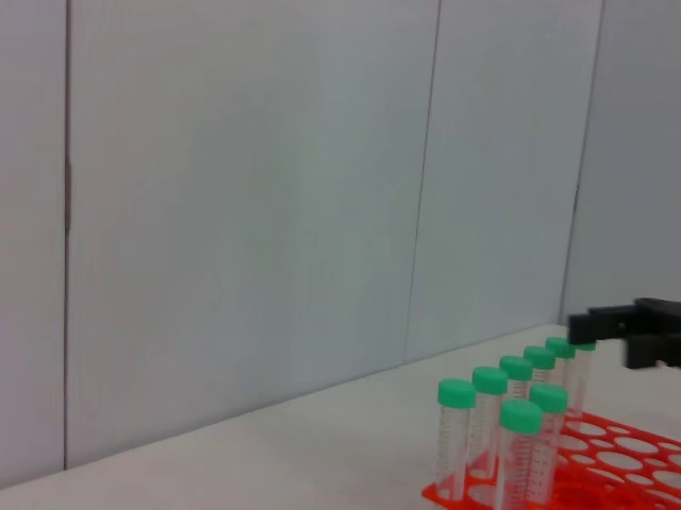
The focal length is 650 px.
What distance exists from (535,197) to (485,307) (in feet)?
0.572

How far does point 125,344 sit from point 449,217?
415 mm

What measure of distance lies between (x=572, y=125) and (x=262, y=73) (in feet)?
1.864

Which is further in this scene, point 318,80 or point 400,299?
point 400,299

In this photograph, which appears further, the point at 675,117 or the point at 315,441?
the point at 675,117

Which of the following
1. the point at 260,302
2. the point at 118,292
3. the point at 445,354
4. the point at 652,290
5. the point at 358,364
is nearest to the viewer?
the point at 118,292

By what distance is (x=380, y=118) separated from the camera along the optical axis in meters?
0.650

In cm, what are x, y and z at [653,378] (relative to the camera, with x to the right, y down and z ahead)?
(38.2, 14.5, 78.1)

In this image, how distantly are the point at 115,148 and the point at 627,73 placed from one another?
30.07 inches

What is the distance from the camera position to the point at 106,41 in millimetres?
446

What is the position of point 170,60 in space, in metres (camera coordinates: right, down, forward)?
(-0.120, -0.146, 0.481)

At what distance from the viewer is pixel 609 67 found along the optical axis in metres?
0.949

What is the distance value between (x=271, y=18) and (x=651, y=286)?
0.675 meters

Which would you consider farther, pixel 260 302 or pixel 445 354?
pixel 445 354

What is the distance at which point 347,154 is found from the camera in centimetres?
62.6

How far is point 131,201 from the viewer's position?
18.80 inches

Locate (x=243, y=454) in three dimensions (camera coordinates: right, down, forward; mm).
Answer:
(-71, 154, 510)

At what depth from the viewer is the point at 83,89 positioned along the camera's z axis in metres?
0.440

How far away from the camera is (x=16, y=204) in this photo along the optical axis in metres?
0.423

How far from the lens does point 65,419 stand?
1.540ft

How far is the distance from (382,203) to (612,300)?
0.475 metres

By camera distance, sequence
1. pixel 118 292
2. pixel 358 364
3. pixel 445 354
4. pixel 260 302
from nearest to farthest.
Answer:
pixel 118 292
pixel 260 302
pixel 358 364
pixel 445 354

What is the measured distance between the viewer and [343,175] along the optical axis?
2.058 feet
